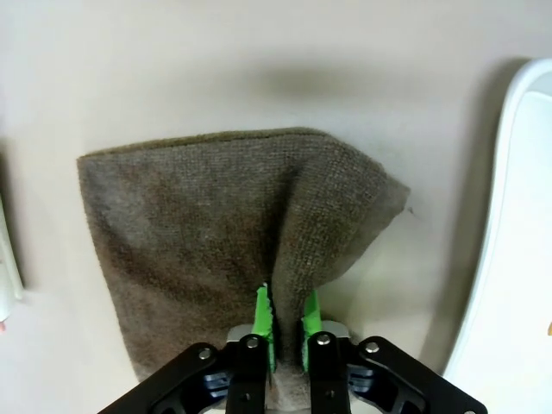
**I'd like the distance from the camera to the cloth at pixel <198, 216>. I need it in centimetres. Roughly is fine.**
14 centimeters

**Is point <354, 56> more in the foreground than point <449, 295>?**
yes

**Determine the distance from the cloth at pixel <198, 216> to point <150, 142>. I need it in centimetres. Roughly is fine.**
4 centimeters

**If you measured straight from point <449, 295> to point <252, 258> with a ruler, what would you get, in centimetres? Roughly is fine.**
11 centimeters

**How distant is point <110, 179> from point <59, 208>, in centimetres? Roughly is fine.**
5 centimeters

